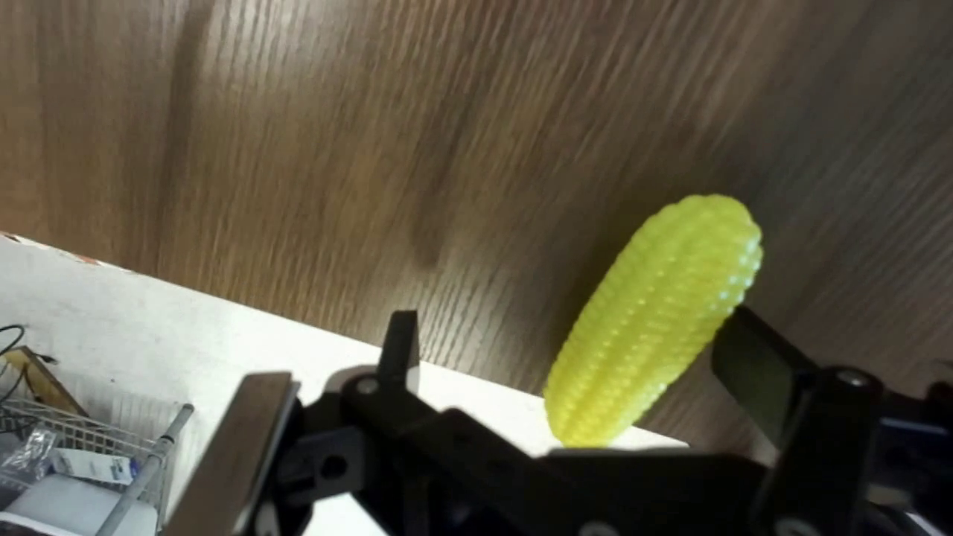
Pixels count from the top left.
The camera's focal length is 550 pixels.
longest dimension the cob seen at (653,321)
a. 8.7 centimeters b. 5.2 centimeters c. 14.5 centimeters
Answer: a
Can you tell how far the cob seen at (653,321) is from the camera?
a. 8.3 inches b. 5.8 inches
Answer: b
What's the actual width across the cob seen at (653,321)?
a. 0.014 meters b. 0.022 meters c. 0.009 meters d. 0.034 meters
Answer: d
